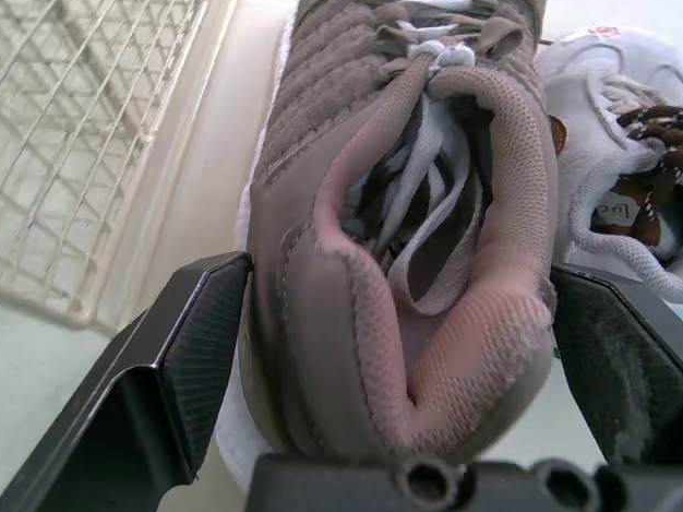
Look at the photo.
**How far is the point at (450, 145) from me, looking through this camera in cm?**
8.8

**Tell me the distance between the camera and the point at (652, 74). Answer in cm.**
16.2

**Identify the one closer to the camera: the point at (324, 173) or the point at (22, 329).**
point at (324, 173)

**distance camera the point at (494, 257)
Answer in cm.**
7.4

